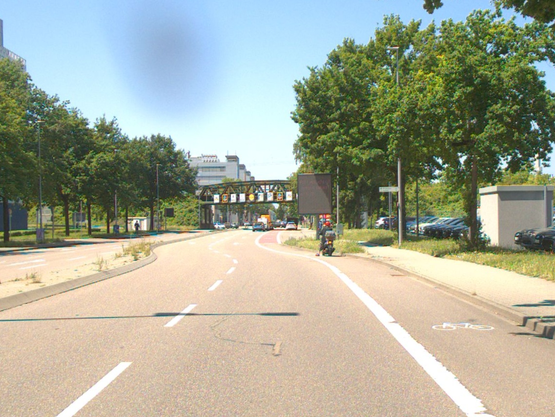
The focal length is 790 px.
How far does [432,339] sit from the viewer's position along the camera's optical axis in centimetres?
1033

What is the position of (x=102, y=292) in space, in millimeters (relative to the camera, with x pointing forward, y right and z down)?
(17460, -3833, 1756)

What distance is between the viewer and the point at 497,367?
8299 millimetres

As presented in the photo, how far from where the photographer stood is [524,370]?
816cm

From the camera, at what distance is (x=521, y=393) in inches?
276

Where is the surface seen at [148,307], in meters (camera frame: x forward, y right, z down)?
(14.27, -2.32, 1.69)

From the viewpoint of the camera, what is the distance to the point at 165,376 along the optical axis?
7.95 metres

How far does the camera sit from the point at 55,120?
246 feet

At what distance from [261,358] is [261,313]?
4.33 meters

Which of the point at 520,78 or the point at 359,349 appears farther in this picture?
the point at 520,78

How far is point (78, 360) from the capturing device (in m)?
8.85

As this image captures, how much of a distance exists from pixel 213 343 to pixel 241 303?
4981 millimetres

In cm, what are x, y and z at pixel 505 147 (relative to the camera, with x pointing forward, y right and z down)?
(2715, 794, -201)

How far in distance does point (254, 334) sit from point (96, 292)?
7.38 m

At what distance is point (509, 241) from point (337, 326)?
25512 millimetres

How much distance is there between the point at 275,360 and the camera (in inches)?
343

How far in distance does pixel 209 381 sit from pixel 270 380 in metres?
0.59

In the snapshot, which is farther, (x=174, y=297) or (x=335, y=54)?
(x=335, y=54)

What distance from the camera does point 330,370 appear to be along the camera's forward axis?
26.8 feet

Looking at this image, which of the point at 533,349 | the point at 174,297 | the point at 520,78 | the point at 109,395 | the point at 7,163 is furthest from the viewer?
the point at 7,163

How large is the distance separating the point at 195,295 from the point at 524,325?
7430mm

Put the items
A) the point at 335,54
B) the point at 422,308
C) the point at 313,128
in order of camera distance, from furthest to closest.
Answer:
the point at 335,54 > the point at 313,128 > the point at 422,308

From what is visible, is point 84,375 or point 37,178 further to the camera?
point 37,178
